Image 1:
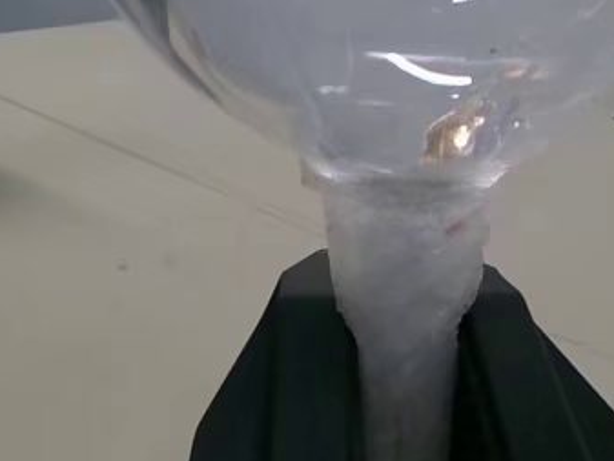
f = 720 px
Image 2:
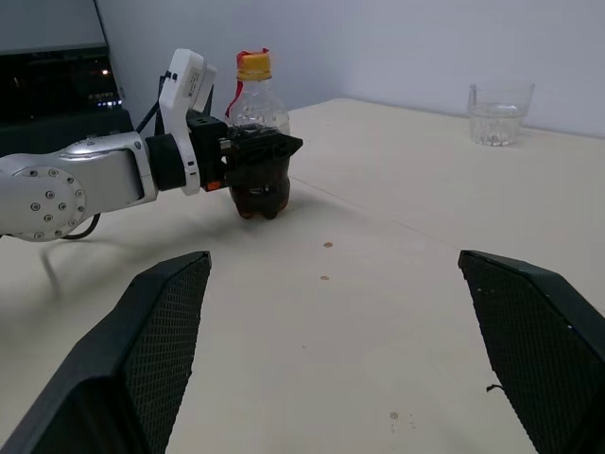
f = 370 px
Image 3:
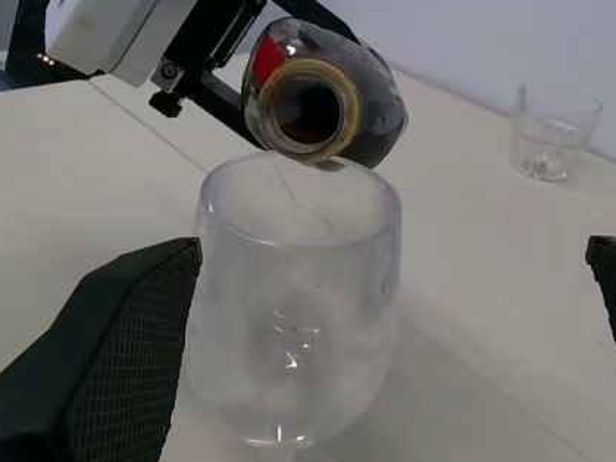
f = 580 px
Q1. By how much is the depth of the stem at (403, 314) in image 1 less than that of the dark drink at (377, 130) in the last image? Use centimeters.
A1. 10.4cm

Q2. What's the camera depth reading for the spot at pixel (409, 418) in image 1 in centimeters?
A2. 7.2cm

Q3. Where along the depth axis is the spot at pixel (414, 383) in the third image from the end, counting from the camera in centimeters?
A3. 7.2cm

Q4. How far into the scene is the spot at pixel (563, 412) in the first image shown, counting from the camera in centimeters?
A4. 6.4cm

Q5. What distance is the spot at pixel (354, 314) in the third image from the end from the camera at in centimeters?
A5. 7.2cm

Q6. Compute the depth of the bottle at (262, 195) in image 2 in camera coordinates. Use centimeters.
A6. 36.4cm

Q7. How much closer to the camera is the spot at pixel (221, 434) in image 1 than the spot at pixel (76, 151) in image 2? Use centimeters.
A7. 21.5cm

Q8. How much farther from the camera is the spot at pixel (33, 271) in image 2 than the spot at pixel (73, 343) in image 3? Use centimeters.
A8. 26.3cm

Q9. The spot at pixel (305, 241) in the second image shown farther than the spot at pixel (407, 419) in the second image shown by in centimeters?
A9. 16.4cm

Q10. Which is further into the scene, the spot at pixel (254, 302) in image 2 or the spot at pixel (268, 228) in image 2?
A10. the spot at pixel (268, 228) in image 2

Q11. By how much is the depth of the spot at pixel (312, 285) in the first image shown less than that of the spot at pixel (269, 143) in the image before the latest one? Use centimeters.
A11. 26.2cm

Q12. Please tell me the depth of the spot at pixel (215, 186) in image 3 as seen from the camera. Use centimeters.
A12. 16.9cm

